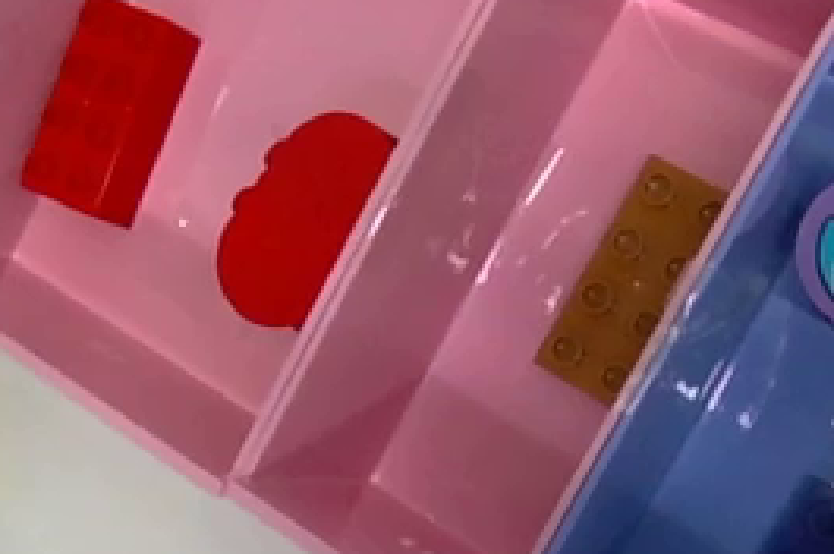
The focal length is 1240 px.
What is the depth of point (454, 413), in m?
0.35
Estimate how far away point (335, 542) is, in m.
0.29
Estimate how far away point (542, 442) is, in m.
0.34
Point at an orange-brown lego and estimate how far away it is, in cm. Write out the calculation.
Location: (596, 344)
Edge pixels: (573, 381), (688, 175)
Size in the image = sqrt((688 - 573)**2 + (381 - 175)**2) = 236 px
Real size ~ 6.1 cm
Distance from the camera = focal length * real size / size in the image = 1240 * 6.1 / 236 = 32.1 cm
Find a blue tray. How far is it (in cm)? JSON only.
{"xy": [763, 407], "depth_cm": 32.2}
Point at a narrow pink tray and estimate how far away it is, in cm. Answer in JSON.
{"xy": [420, 454], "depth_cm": 35.5}
